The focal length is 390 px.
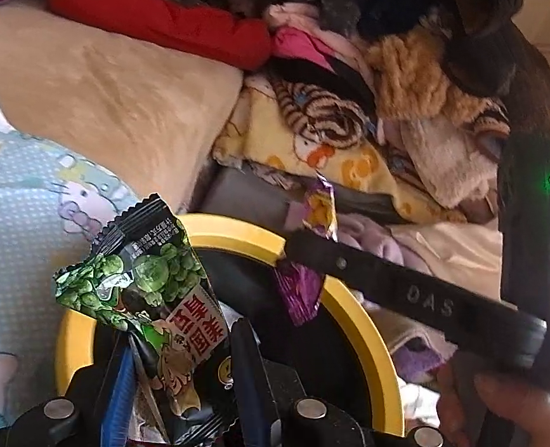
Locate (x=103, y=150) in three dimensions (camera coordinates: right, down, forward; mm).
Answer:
(-179, -80, 380)

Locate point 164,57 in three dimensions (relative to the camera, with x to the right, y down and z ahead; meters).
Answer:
(-0.193, -0.315, 0.668)

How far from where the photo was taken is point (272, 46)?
83.9 cm

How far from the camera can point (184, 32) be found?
0.716 m

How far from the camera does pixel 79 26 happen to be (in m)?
0.629

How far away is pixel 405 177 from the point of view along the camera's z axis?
2.907ft

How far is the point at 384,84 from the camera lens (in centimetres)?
77.1

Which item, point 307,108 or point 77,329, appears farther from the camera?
point 307,108

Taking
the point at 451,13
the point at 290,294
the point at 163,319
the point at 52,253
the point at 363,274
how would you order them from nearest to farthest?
the point at 163,319, the point at 363,274, the point at 290,294, the point at 52,253, the point at 451,13

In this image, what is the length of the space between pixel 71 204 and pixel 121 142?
0.142 meters

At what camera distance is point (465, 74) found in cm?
70.1

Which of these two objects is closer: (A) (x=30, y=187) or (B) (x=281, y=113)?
(A) (x=30, y=187)

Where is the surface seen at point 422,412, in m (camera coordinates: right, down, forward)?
(0.244, 0.279, 0.524)

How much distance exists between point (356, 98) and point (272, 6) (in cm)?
27.7

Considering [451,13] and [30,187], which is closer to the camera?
[30,187]

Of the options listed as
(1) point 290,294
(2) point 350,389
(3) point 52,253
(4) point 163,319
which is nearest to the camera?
(4) point 163,319

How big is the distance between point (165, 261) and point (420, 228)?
2.640 ft

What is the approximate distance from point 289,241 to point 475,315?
0.368ft

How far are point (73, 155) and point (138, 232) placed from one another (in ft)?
0.908

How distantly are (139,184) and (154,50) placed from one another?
0.409 meters

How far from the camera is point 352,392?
1.049ft

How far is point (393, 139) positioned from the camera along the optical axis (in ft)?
2.920

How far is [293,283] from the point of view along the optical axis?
8.58 inches
